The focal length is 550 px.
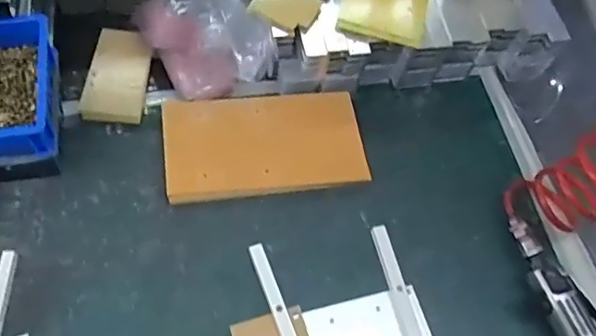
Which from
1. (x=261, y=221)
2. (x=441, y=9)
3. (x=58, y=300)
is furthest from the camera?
(x=441, y=9)

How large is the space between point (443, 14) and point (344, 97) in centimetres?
15.6

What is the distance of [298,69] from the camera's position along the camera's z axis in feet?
2.146

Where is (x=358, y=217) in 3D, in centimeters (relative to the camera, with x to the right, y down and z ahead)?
(6.7, 5.5, 61.9)

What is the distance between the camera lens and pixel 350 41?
63.7 centimetres

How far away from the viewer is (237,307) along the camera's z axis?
56.3 centimetres

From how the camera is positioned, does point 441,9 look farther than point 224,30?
Yes

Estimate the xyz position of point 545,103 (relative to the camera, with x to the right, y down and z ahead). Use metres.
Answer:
(0.321, -0.085, 0.737)

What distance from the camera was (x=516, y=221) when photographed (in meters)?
0.620

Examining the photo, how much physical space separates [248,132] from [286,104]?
0.071 meters

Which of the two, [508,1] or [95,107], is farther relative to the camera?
[508,1]

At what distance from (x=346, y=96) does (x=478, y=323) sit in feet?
0.966

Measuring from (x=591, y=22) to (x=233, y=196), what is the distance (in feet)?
1.989

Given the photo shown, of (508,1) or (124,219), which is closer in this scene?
(124,219)

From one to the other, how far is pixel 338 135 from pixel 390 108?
8.6 cm

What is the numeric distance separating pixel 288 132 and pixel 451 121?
21.2 cm

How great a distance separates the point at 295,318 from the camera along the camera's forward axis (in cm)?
50.7

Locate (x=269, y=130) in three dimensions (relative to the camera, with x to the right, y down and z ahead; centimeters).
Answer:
(-3.4, -4.3, 63.8)

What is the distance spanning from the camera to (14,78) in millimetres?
577

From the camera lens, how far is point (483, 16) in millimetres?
693

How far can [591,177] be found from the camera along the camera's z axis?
57.5cm

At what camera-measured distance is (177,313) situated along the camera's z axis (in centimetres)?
55.1

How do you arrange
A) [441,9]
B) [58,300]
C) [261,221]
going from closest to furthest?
[58,300] < [261,221] < [441,9]
